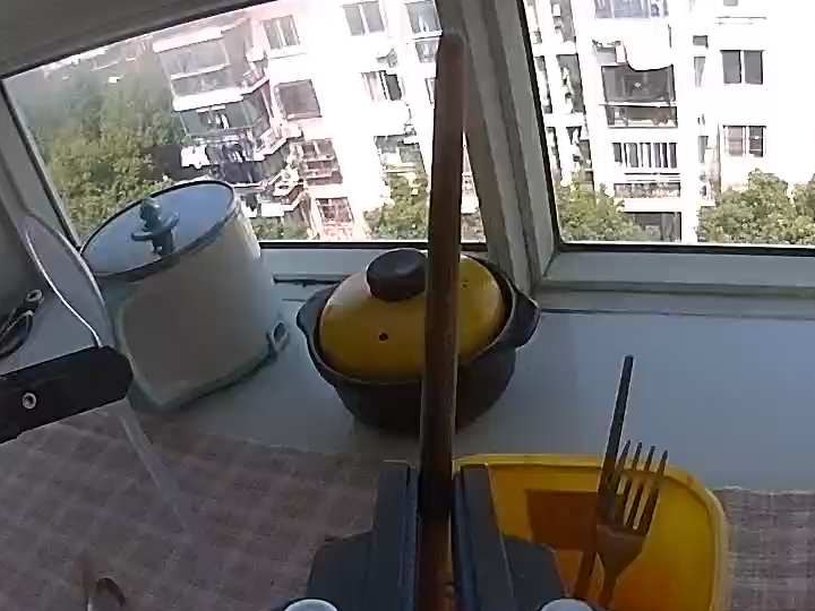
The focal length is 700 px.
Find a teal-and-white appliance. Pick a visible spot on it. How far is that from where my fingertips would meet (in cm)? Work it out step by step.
Where the fingertips would meet: pixel (427, 491), depth ≈ 12.9 cm
Teal-and-white appliance: pixel (179, 269), depth ≈ 57.1 cm
Forward = object depth - fingertip depth = 57.1 - 12.9 = 44.2 cm
Right of the fingertips ≈ -20.9 cm
Down from the fingertips ≈ -6.1 cm
Total distance = √(forward² + right² + down²) = √(44.2² + (-20.9)² + (-6.1)²) = 49.3 cm
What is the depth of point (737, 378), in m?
0.52
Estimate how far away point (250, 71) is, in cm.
67.0
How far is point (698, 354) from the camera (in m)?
0.55
